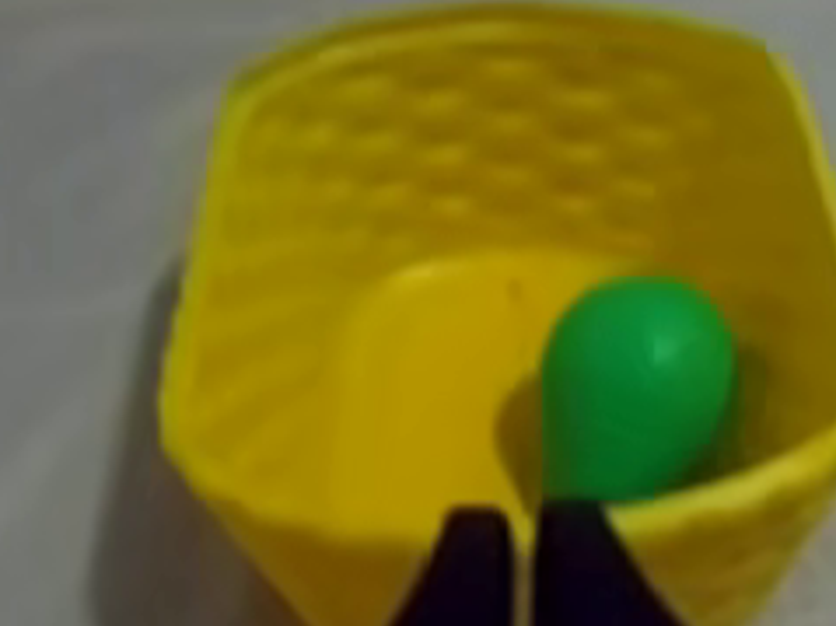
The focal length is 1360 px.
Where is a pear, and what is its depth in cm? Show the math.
Position in the image: (634, 382)
Edge pixels: (540, 389), (736, 389)
Size in the image = 736 - 540 = 196 px
True size ≈ 6.3 cm
Distance from the camera = focal length × true size / size in the image = 1360 × 6.3 / 196 = 43.7 cm
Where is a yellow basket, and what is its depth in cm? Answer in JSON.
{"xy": [229, 236], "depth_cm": 43.0}
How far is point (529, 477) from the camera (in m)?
0.461
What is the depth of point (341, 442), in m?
0.476
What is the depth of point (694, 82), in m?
0.479
